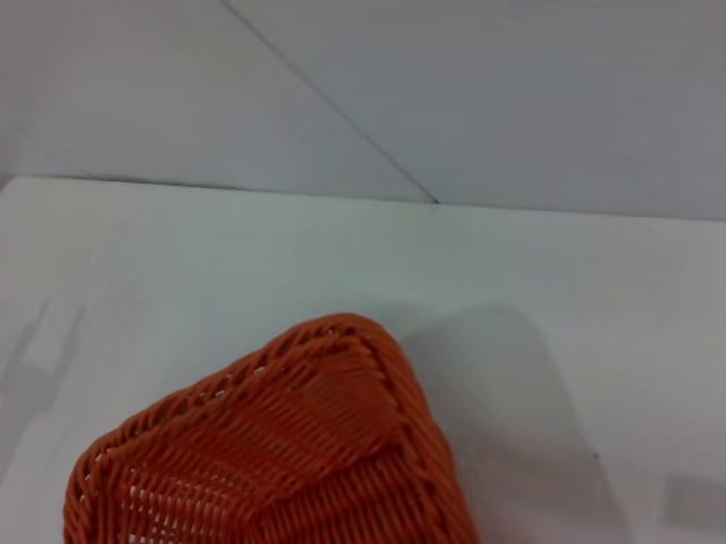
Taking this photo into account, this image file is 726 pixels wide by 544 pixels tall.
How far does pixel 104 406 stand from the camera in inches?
19.63

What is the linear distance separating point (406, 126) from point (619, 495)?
0.19 meters

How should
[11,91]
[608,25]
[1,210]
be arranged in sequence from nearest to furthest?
[608,25], [11,91], [1,210]

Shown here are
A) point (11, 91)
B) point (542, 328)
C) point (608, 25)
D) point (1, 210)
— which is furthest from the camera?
point (1, 210)

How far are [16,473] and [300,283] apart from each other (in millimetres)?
281

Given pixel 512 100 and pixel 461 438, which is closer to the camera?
pixel 512 100

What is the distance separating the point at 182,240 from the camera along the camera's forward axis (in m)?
0.53

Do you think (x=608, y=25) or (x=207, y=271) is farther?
(x=207, y=271)

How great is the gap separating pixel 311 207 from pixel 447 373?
0.17m

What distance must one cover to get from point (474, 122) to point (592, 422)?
5.54 inches

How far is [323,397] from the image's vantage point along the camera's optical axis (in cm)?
33.0

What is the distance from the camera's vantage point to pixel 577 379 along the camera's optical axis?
31.3cm

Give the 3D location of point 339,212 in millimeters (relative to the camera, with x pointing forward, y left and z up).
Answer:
(444, 20, 40)

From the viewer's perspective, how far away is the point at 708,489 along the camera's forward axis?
268 millimetres

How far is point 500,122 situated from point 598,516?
16.9cm

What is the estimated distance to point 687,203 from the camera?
0.30m

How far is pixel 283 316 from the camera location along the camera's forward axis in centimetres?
43.4

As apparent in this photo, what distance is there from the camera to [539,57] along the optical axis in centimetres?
24.3

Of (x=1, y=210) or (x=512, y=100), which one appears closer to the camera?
(x=512, y=100)

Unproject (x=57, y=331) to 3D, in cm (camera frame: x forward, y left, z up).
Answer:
(57.6, 26.1, -4.8)

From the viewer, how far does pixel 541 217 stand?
358 mm

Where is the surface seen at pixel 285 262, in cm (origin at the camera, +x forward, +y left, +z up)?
(45.4, 5.7, 0.7)

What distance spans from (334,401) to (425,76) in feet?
0.52
